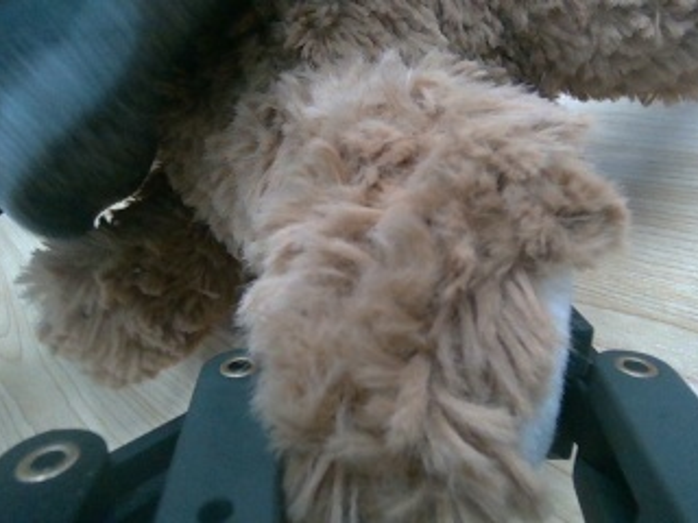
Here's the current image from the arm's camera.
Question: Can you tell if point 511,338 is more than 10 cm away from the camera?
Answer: no

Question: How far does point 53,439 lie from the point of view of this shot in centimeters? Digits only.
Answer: 6.2

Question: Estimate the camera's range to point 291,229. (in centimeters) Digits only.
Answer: 6.9

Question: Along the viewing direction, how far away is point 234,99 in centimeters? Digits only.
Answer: 9.9

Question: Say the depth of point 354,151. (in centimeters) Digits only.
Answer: 7.2

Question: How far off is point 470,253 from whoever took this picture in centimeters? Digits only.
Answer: 6.1

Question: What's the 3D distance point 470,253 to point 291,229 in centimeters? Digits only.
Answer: 2.5

